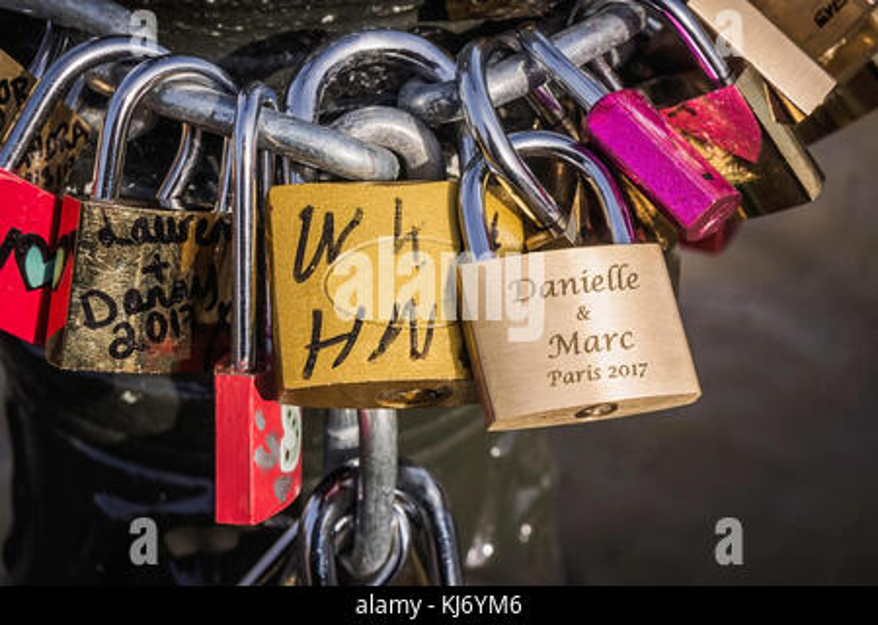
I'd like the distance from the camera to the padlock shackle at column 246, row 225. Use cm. 27.8 cm
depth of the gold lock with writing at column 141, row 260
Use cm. 28.4 cm
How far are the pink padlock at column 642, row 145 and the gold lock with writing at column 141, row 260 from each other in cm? 9.7 cm
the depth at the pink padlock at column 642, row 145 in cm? 28.4 cm
